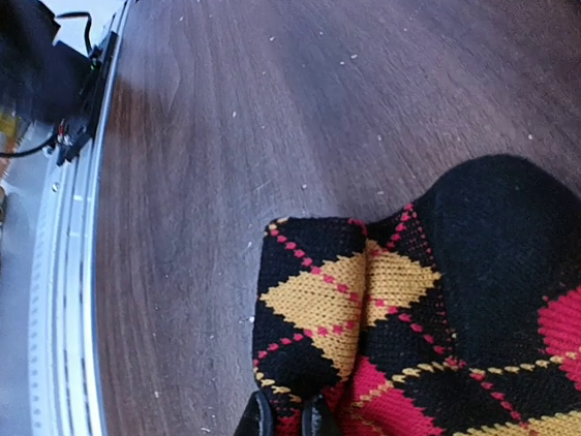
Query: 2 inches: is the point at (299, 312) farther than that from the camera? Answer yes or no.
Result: Yes
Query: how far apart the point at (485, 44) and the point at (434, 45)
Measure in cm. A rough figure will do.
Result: Around 2 centimeters.
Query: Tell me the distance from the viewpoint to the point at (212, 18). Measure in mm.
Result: The depth is 223 millimeters.
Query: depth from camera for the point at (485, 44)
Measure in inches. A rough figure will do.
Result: Looks like 4 inches.
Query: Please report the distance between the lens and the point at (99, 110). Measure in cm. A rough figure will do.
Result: That's 29 centimeters.
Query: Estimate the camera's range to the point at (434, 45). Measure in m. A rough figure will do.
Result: Close to 0.11 meters.
